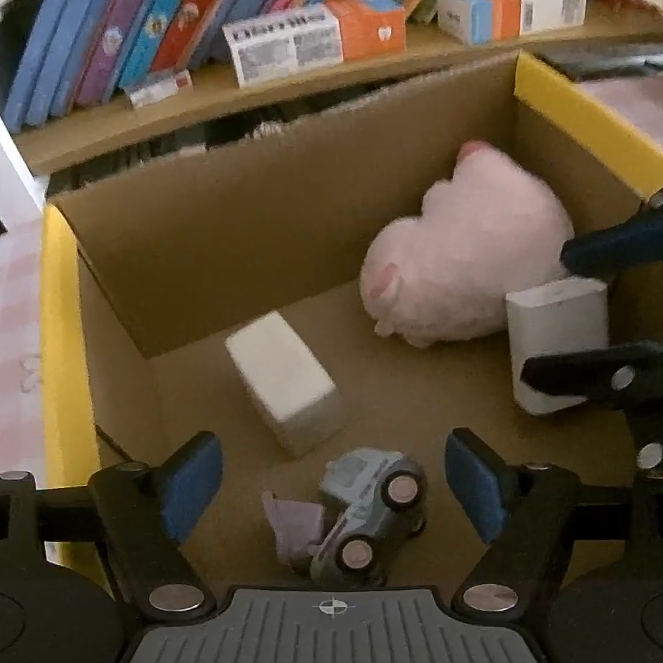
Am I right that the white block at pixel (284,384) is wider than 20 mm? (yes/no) yes
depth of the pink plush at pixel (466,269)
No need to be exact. roughly 23 cm
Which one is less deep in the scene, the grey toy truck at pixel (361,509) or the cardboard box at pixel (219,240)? the grey toy truck
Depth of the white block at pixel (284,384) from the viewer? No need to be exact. roughly 22 cm
